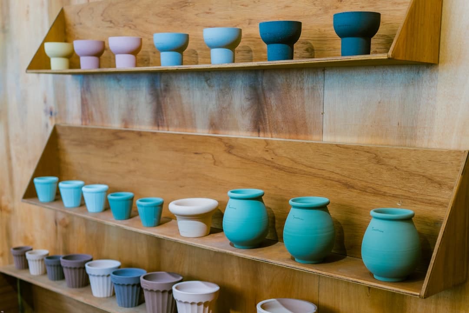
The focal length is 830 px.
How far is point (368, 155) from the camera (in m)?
1.83
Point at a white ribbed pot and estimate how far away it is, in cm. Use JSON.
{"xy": [193, 215], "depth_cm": 198.4}
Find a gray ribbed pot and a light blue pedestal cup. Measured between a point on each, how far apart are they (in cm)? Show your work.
Gray ribbed pot: pixel (127, 285), depth ≈ 218.5 cm
Light blue pedestal cup: pixel (170, 47), depth ≈ 201.0 cm
Gap across the image ≈ 61.5 cm
Depth gap = 218.5 - 201.0 = 17.5 cm
Total distance = √(gap across the image² + depth gap²) = √(61.5² + 17.5²) = 63.9 cm
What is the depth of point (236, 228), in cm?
188.5
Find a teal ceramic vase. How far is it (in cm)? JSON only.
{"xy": [391, 244], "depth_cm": 167.4}
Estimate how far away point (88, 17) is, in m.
2.40
